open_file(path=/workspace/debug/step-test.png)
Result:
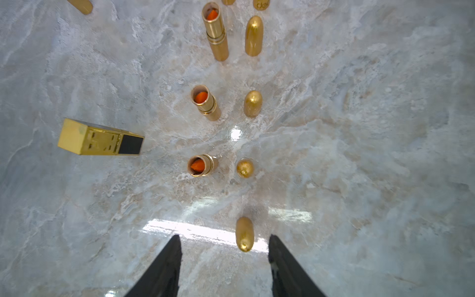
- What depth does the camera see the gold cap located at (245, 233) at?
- Close to 15.5 cm.
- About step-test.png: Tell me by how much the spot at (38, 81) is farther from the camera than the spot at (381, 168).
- About 5.0 cm further away.
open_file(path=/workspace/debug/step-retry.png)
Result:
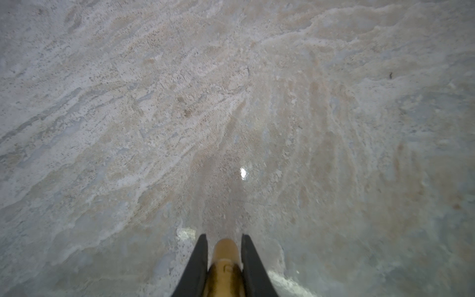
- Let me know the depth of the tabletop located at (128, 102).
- 14.7 cm or so.
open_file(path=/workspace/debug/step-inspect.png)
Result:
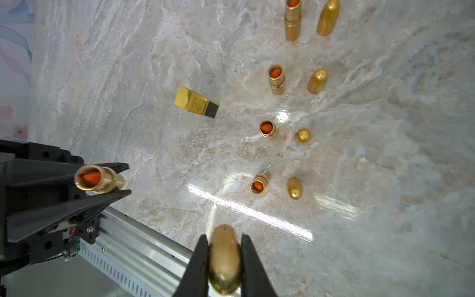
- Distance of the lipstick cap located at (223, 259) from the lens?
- I'd say 6.9 cm.
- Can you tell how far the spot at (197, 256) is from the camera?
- 7.6 cm, roughly.
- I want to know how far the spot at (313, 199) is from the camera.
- 21.9 cm, roughly.
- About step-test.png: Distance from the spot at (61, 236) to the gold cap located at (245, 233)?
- Estimated: 23.5 cm.
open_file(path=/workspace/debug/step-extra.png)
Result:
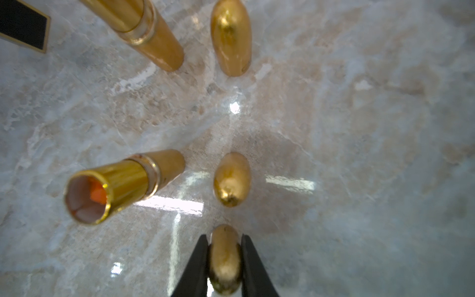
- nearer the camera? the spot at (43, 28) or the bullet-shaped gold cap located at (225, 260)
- It looks like the bullet-shaped gold cap located at (225, 260) is nearer.
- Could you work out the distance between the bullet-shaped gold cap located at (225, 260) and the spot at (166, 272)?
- That's roughly 7.2 cm.
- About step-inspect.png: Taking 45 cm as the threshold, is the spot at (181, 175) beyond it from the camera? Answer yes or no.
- no
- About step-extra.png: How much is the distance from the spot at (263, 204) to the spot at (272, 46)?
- Close to 8.8 cm.
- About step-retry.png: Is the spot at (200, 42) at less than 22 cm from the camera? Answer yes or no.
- yes
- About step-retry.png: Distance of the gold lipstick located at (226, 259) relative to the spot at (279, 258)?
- My estimate is 7.6 cm.
